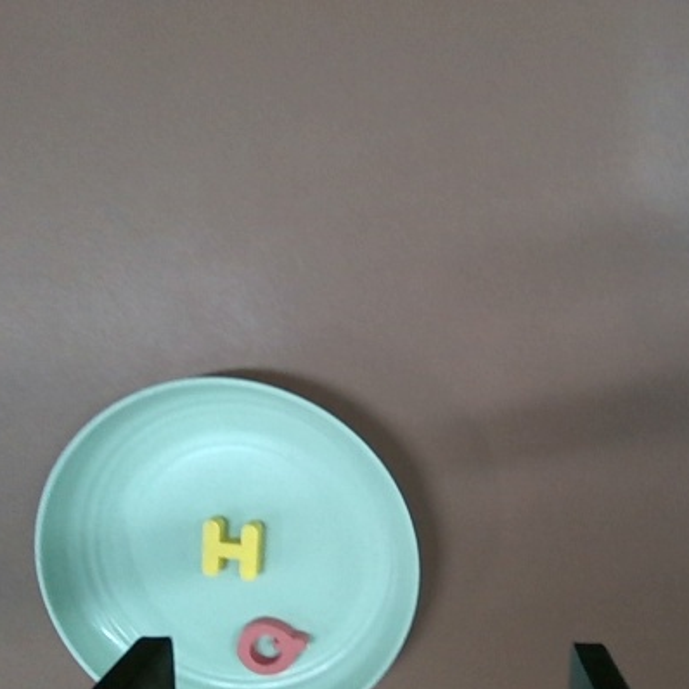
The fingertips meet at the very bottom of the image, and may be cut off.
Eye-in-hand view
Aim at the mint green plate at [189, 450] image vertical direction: up
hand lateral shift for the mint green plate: left by 10.9cm
